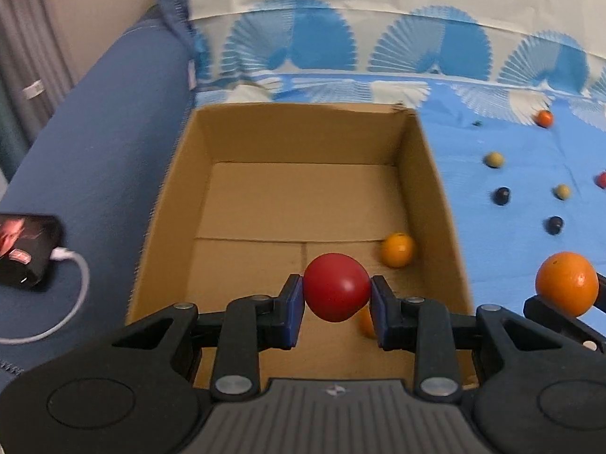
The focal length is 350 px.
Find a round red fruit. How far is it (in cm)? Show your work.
Position in the image: (335, 282)
Edge pixels: (313, 260), (356, 311)
Size in the image = √((356 − 313)² + (311 − 260)²) = 67 px
Real size ≈ 2.7 cm
Distance = focal length × real size ÷ size in the image = 350 × 2.7 ÷ 67 = 14.1 cm
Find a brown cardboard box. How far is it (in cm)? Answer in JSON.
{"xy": [270, 187], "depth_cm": 46.2}
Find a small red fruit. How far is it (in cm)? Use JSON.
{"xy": [604, 180], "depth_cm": 51.1}
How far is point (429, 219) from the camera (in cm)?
36.9
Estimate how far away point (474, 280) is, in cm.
41.5
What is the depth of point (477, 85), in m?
0.67
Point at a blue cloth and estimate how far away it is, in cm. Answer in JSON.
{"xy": [95, 170], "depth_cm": 32.3}
